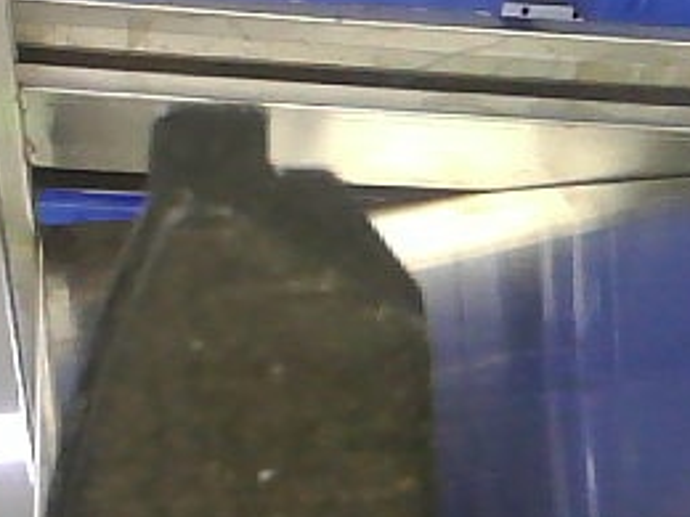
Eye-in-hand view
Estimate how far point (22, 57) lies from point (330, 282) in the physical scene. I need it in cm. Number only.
54.6

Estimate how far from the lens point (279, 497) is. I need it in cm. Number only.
10.6

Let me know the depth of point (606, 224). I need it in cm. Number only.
63.6

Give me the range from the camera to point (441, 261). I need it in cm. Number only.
60.1

